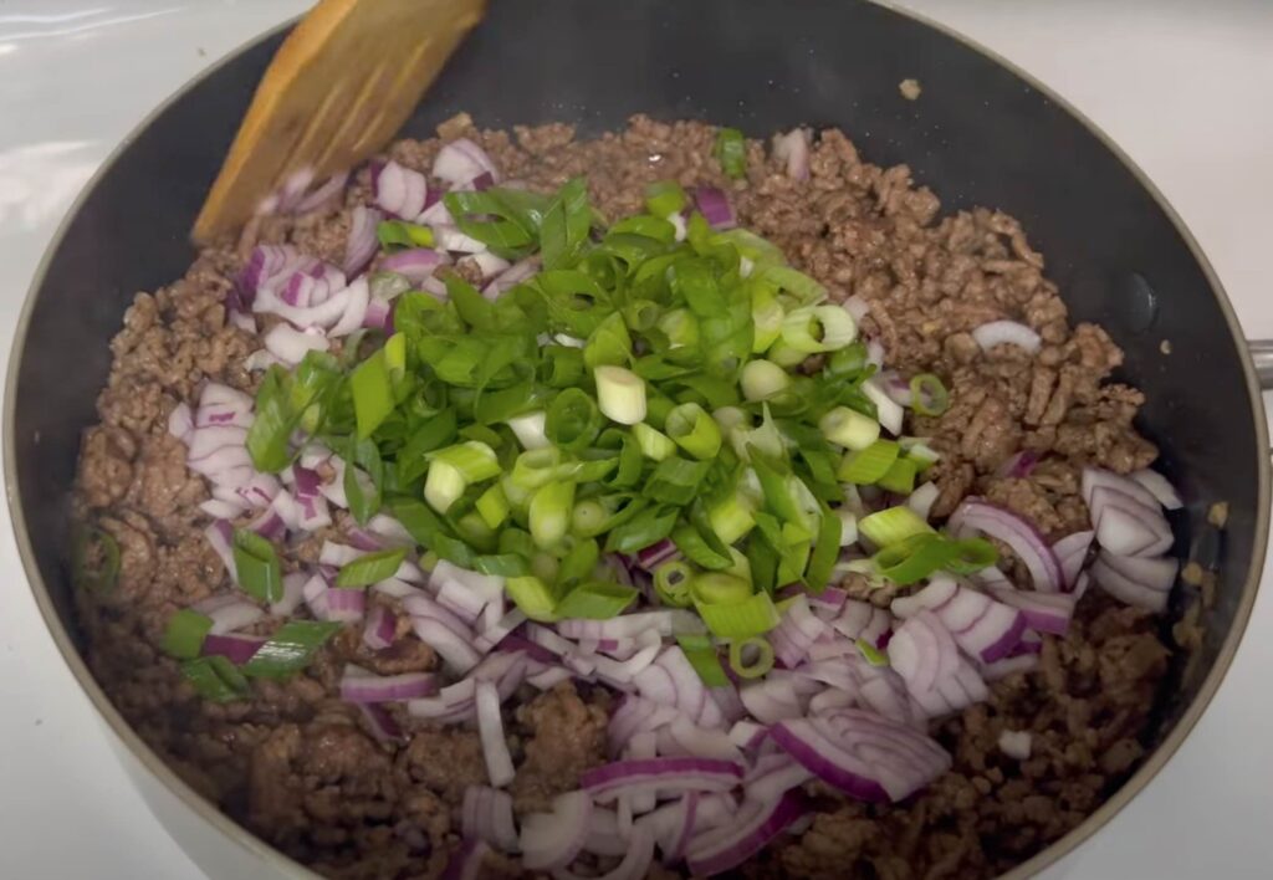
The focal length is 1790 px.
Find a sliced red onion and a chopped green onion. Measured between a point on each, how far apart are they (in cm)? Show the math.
Sliced red onion: at (863, 753), depth ≈ 42.3 cm
Chopped green onion: at (289, 649), depth ≈ 43.5 cm
Gap in the image plane ≈ 14.0 cm
Depth gap = 43.5 - 42.3 = 1.2 cm
Straight-line distance = √(gap in the image plane² + depth gap²) = √(14.0² + 1.2²) = 14.1 cm
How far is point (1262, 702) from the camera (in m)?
0.47
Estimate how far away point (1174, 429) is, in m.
0.47
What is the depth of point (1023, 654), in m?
0.44
